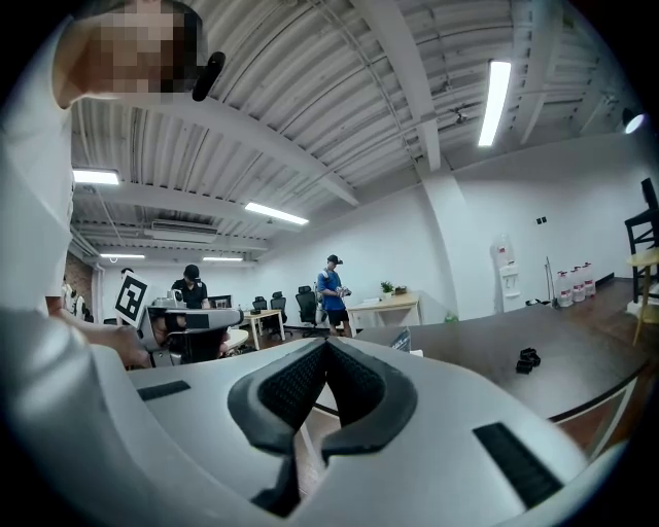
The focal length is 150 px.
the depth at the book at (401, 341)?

approximately 0.52 meters

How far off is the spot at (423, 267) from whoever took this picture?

approximately 2.44 meters

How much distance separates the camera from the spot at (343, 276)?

approximately 3.41 meters

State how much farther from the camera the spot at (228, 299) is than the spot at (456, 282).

approximately 3.29 meters

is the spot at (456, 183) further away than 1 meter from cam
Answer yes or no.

yes

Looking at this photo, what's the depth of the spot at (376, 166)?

approximately 2.46 meters

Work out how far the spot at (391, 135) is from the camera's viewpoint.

approximately 1.39 meters

